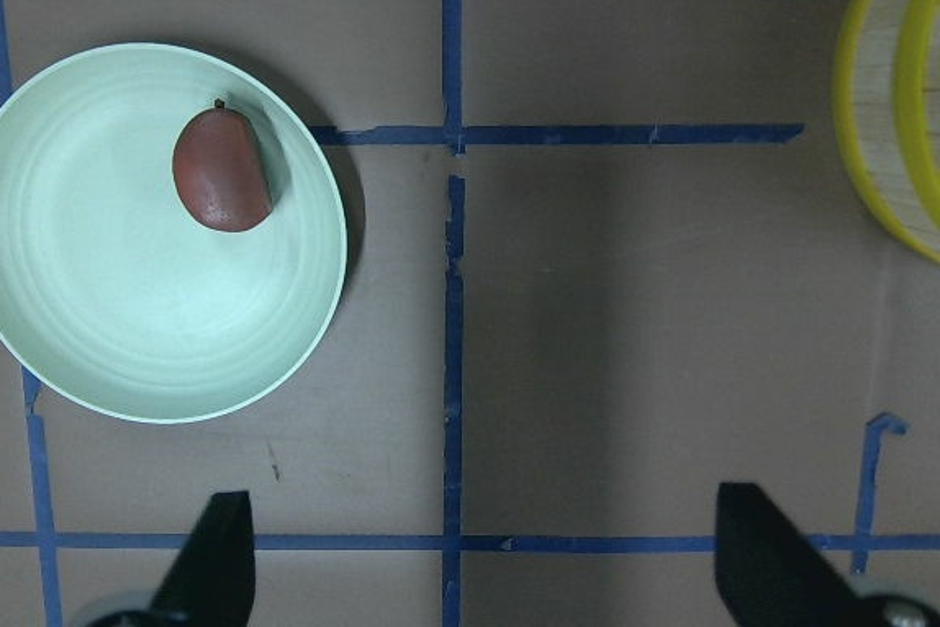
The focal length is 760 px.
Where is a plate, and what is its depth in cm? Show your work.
Position in the image: (156, 316)
Edges: (153, 45), (153, 421)
Apparent size = 421 - 45 = 376 px
True size ≈ 19.9 cm
Distance = focal length × true size / apparent size = 760 × 19.9 / 376 = 40.2 cm
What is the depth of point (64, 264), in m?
0.417
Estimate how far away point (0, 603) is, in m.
0.462
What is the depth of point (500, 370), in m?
0.431
